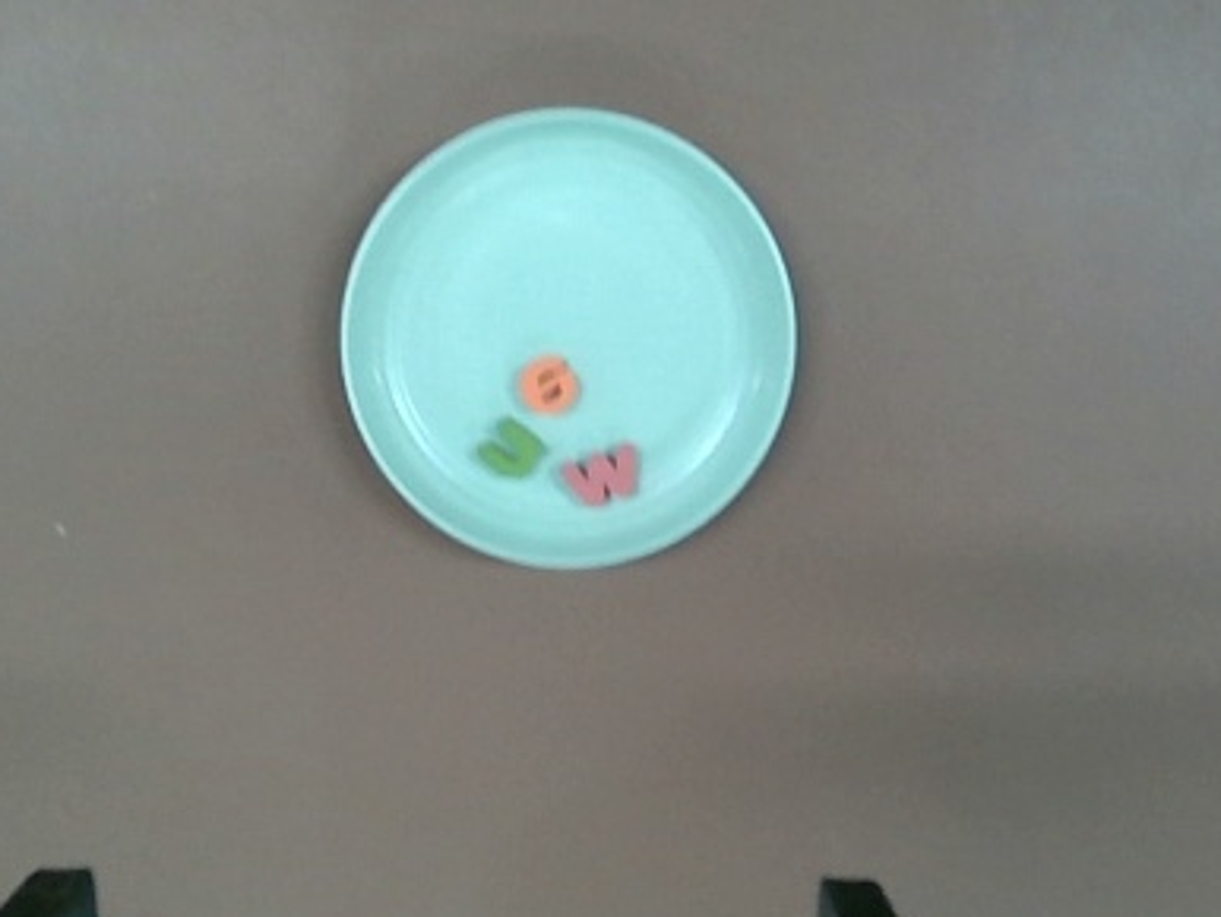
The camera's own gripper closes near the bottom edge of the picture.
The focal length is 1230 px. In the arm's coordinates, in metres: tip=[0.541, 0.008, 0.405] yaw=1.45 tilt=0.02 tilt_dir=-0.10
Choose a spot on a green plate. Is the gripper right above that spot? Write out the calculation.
Green plate: at (479, 235)
Spot straight below the gripper: (516, 471)
Error right in the image ≈ -0.015 m
Error up in the image ≈ 0.106 m
Image right, in the arm's axes = (cos(yaw), sin(yaw)) = (cos(1.45), sin(1.45)) = (0.121, 0.993)
Image up, in the arm's axes = (-sin(yaw), cos(yaw)) = (-0.993, 0.121)
Move = error right × image right + error up × image up = -0.015 × (0.121, 0.993) + 0.106 × (-0.993, 0.121) = (-0.107, -0.002) m
New position = tip + move = (0.541, 0.008) + (-0.107, -0.002) = (0.434, 0.006) m
Distance to move = √((-0.107)² + (-0.002)²) = 0.107 m
Lined up (within 0.02 m)? 0.107 ≥ 0.02, so no
